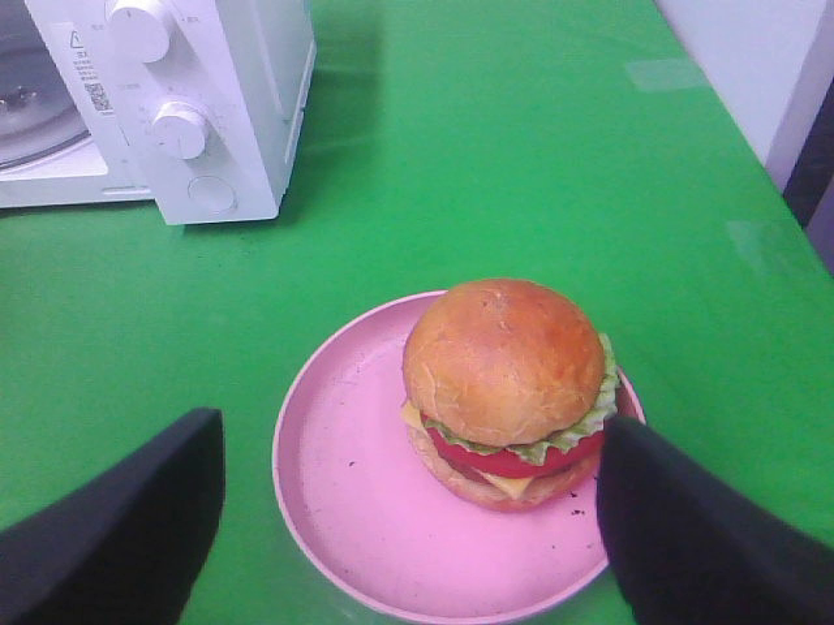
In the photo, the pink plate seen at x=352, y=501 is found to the left of the gripper.
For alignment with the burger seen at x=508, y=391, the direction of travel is right.
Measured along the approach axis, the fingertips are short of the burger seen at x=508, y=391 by 18.3 cm.
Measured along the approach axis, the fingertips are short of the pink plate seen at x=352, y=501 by 21.1 cm.
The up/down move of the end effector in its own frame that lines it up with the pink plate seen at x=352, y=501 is 18.0 cm down.
